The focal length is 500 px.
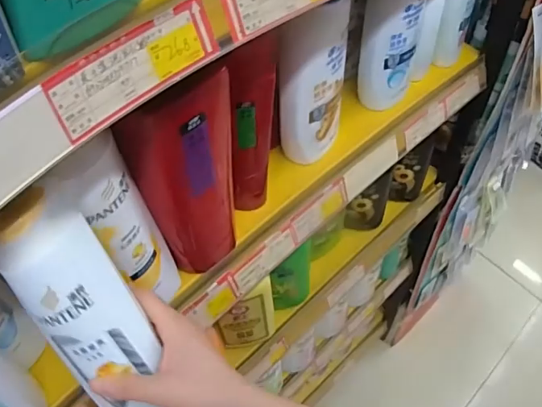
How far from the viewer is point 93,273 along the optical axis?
0.28 meters

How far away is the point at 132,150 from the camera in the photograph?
0.31 meters

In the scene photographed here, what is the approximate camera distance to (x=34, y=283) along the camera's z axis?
9.97 inches

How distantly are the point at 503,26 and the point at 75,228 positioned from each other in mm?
613

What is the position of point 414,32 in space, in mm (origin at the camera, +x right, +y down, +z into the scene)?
(153, -194, 511)

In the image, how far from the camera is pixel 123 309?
0.968 feet

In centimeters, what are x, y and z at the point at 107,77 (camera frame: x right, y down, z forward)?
(-8.1, -6.3, 22.8)

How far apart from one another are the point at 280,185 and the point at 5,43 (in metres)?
0.35

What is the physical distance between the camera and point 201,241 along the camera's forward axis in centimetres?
42.6

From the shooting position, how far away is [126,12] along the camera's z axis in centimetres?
22.7

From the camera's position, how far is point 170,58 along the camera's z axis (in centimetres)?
24.8

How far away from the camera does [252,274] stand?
1.582 ft

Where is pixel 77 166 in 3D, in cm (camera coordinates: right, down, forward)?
(-11.2, -2.4, 27.1)

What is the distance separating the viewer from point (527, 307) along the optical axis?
4.909 ft
